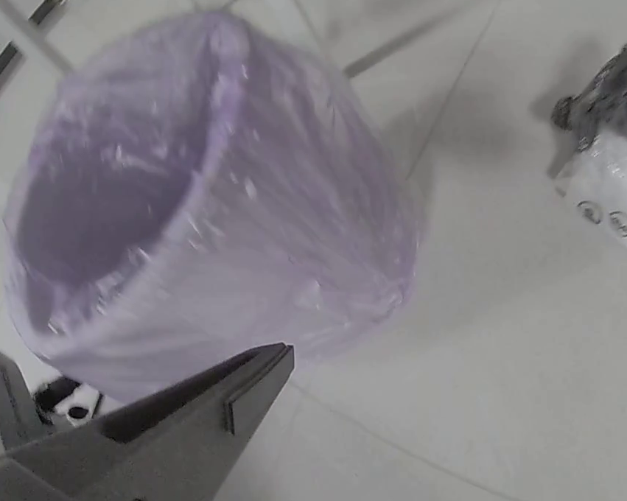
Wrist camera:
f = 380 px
Query: Camera distance of the surface at (526, 364), in cm? Tell me briefly.
Result: 27.7 centimeters.
Query: The surface at (478, 435) — depth, in cm? Tell me briefly.
Result: Depth: 28.2 centimeters.
Query: camera to the surface at (603, 412) distance pls
(in cm) Answer in a sentence.
Result: The camera is 23.2 centimeters from the surface at (603, 412).
Query: If you stretched a string from the surface at (526, 364) straight to the surface at (580, 400), how long would it be, in cm? Answer in a sentence.
Result: My estimate is 5.2 centimeters.
Query: Tell me the distance between the camera and the surface at (268, 439). (in cm) Answer in a sentence.
Result: I'd estimate 38.2 centimeters.
